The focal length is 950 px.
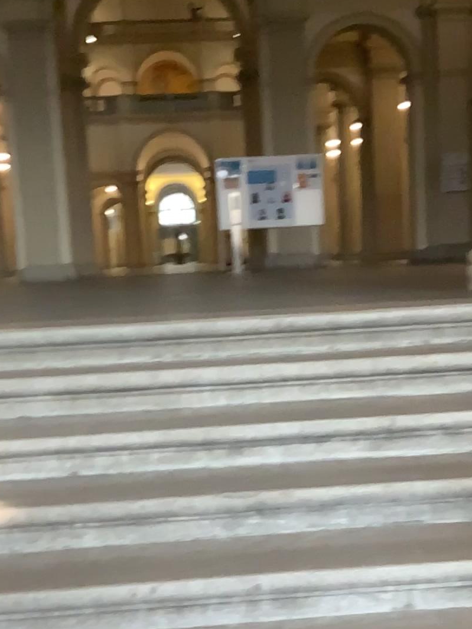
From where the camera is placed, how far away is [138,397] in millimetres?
3325

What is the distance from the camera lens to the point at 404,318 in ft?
11.7

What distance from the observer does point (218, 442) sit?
10.1 ft

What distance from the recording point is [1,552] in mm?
2647

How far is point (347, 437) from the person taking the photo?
3070 millimetres

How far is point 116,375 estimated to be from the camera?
3444 mm

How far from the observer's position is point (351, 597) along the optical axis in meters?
2.47

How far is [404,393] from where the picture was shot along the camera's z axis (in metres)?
3.28

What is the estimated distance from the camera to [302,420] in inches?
125

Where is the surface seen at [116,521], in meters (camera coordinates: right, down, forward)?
(-0.35, 0.60, 2.73)

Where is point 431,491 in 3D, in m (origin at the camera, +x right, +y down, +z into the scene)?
(0.59, 0.53, 2.83)
